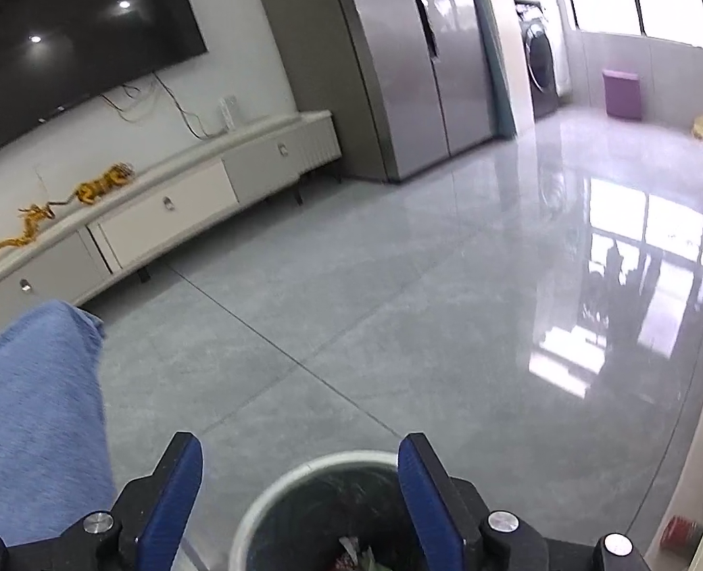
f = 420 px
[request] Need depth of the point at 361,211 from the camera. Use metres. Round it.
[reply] Its depth is about 1.72 metres.
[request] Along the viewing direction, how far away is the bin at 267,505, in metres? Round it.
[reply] 0.41 metres or so.
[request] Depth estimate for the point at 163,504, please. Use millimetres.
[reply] Looks like 74 millimetres.
